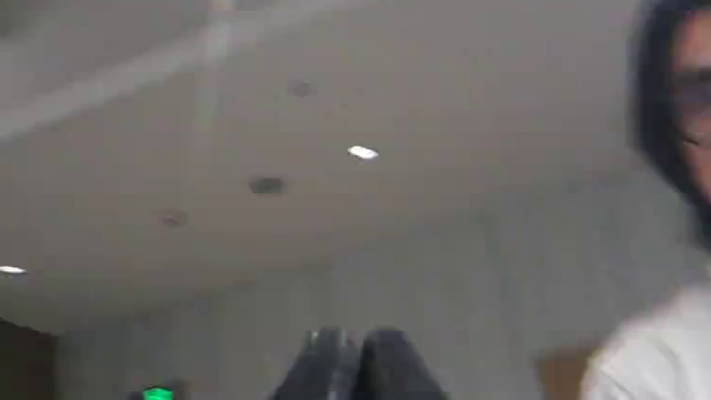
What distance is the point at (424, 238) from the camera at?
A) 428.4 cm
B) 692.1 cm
A
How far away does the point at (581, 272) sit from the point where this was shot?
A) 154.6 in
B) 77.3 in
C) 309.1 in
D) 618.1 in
A
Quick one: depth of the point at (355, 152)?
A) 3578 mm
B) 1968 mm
A
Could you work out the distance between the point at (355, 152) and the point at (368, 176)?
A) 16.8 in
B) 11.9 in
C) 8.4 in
C
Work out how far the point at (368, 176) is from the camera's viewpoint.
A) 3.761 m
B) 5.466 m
A
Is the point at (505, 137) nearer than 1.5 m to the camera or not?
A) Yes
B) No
B
